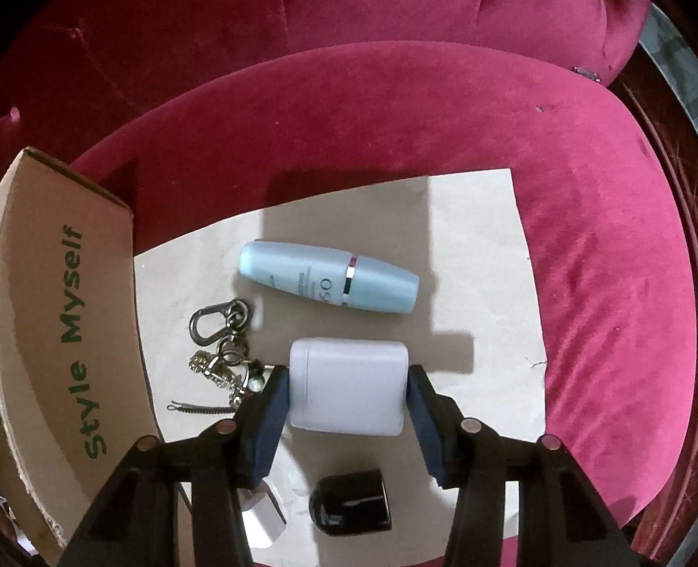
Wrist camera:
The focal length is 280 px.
Looking through the camera, the spot at pixel (x=195, y=469) is about 0.05 meters away.
Looking through the camera, the spot at pixel (x=446, y=293) is about 0.14 meters away.
Looking through the camera, the spot at pixel (x=568, y=436) is about 0.13 meters away.
Looking through the camera, the spot at pixel (x=357, y=144) is about 0.16 meters away.
Looking through the camera, the spot at pixel (x=318, y=291) is about 0.13 meters away.
